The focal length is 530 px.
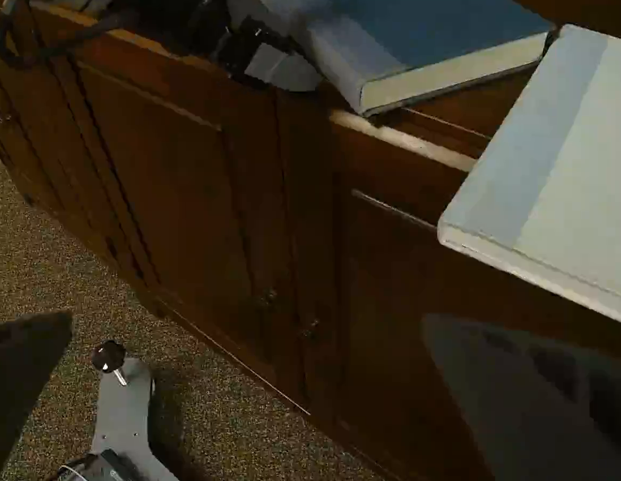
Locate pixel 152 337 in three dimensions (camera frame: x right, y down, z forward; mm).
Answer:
(-343, 221, 1140)

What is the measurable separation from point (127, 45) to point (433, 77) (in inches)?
12.70

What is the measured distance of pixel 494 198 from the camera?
0.279m

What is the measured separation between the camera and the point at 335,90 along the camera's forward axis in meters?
0.394

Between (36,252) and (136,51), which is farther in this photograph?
(36,252)

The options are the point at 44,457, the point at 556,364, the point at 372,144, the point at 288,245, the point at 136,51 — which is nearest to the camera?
the point at 556,364

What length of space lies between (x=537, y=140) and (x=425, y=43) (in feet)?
0.370

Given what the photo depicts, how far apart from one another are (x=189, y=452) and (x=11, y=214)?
0.910m

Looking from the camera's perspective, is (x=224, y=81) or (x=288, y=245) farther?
(x=288, y=245)

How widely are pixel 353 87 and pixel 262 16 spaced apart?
0.138 m

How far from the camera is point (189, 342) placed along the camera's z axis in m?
1.131

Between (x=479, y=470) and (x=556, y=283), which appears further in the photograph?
(x=479, y=470)

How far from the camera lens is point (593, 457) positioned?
7.2 centimetres

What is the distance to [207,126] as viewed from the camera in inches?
19.90

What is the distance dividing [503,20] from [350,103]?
0.138 meters

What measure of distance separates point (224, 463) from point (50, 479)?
0.309 metres

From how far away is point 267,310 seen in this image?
0.708 metres

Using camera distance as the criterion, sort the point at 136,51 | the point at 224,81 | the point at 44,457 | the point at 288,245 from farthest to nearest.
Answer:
1. the point at 44,457
2. the point at 288,245
3. the point at 136,51
4. the point at 224,81

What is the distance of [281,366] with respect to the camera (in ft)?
2.702

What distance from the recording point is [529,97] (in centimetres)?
33.7

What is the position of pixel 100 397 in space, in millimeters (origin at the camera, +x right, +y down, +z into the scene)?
(-387, 303, 954)

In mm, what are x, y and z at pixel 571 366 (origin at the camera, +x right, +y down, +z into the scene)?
(42, 20, 85)

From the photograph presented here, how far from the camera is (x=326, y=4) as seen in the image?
0.415 meters
